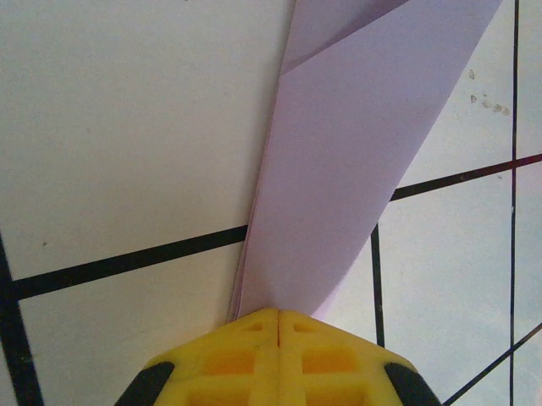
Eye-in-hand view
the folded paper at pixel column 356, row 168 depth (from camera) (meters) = 0.11
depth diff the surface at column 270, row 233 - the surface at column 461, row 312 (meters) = -0.06
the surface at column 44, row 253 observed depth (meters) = 0.07
